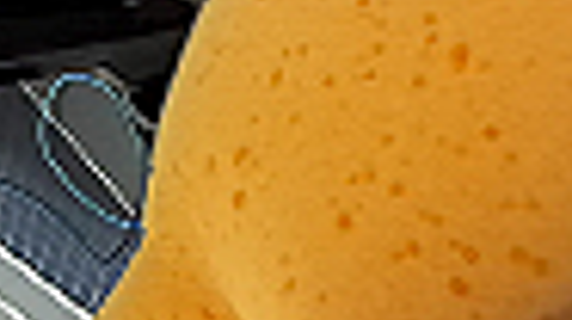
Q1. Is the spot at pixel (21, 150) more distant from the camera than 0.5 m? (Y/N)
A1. Y

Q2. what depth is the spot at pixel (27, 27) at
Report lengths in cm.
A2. 26.3 cm

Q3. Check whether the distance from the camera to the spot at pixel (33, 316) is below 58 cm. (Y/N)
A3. N

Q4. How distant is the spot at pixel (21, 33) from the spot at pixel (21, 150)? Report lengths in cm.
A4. 89.1 cm

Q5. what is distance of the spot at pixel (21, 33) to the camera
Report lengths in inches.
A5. 10.1 in

